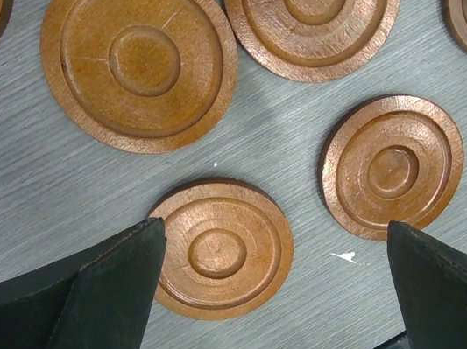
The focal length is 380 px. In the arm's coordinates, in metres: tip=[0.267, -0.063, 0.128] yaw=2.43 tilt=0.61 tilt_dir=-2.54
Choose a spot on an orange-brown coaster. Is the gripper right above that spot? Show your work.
Orange-brown coaster: at (140, 47)
Going straight down, the gripper lands at: (246, 160)
Offset right in the image ~ -0.061 m
Offset up in the image ~ 0.072 m
Image right, in the arm's axes = (cos(yaw), sin(yaw)) = (cos(2.43), sin(2.43)) = (-0.757, 0.653)
Image up, in the arm's axes = (-sin(yaw), cos(yaw)) = (-0.653, -0.757)
Move = offset right * image right + offset up * image up = -0.061 * (-0.757, 0.653) + 0.072 * (-0.653, -0.757) = (-0.001, -0.094) m
Target = tip + move = (0.267, -0.063) + (-0.001, -0.094) = (0.266, -0.157) m
Distance to move = sqrt((-0.001)**2 + (-0.094)**2) = 0.094 m
Lined up (within 0.02 m)? 0.094 >= 0.02, so no
